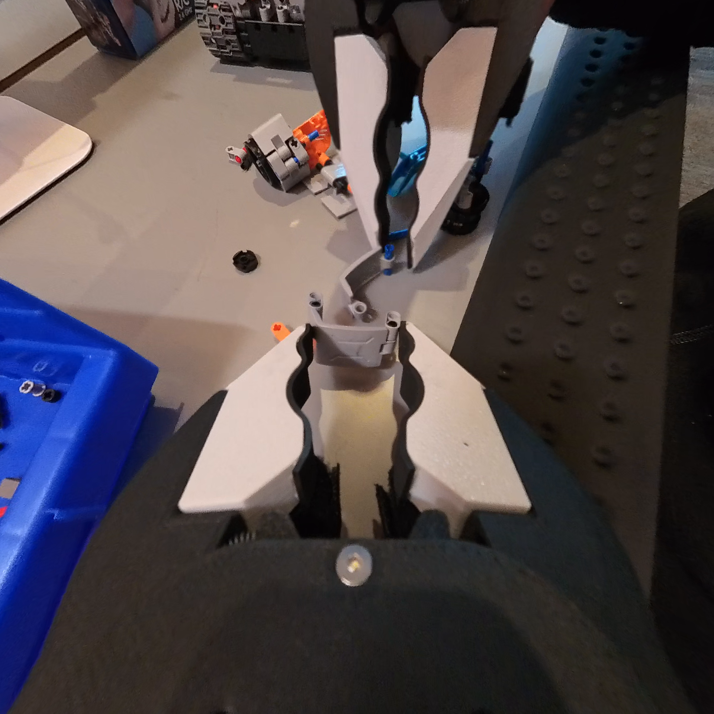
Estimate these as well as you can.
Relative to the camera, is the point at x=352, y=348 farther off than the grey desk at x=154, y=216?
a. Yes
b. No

b. No

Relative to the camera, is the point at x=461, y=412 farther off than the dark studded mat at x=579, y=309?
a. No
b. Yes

a. No

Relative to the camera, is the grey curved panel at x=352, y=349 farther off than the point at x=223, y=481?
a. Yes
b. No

a. Yes

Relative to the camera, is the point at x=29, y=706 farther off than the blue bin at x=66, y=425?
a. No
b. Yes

a. No

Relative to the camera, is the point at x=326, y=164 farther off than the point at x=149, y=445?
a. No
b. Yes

b. Yes

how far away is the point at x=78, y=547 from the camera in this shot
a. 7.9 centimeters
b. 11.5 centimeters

b. 11.5 centimeters

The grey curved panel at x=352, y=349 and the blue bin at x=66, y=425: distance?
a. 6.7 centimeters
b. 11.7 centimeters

b. 11.7 centimeters

